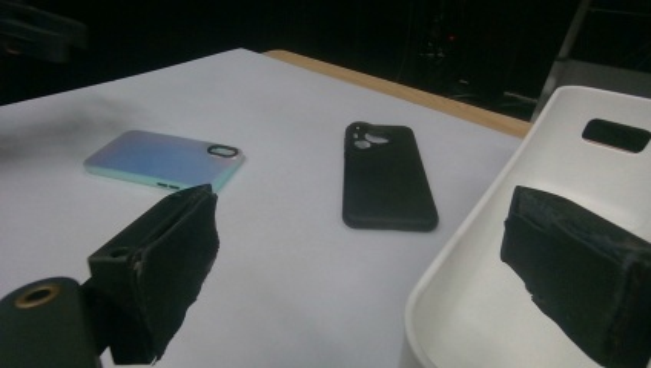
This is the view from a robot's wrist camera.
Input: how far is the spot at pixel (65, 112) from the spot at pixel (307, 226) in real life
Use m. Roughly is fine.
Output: Roughly 0.39 metres.
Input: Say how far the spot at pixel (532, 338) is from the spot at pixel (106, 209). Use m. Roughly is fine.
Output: Roughly 0.33 metres.
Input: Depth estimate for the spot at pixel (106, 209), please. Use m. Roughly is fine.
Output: Roughly 0.29 metres.
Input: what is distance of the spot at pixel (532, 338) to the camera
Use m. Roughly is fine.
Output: Roughly 0.20 metres.
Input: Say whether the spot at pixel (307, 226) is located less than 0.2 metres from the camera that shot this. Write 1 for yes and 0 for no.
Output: 0
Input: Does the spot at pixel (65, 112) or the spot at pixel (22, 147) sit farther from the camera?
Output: The spot at pixel (65, 112).
